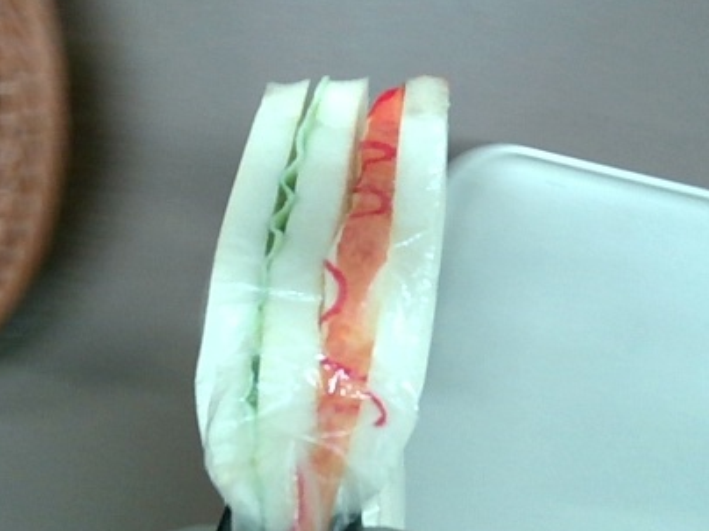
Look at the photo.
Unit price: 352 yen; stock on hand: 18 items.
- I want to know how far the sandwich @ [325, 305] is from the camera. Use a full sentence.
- The range from the camera to the sandwich @ [325, 305] is 13.5 cm.
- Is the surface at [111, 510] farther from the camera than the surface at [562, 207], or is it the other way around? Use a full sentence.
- Of the surface at [111, 510] and the surface at [562, 207], the more distant from the viewpoint is the surface at [111, 510].
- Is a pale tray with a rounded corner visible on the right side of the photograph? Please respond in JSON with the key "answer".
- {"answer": "yes"}
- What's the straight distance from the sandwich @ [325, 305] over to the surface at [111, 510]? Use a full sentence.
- The distance from the sandwich @ [325, 305] to the surface at [111, 510] is 28.6 cm.
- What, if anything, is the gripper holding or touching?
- The gripper is holding a sandwich in clear wrapping.
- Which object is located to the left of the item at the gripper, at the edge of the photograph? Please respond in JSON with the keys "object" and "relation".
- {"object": "brown woven basket", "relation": "to the left of the item at the gripper"}
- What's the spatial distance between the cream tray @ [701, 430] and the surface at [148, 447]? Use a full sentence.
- The distance of the cream tray @ [701, 430] from the surface at [148, 447] is about 27.4 cm.
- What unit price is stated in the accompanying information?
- 352 yen
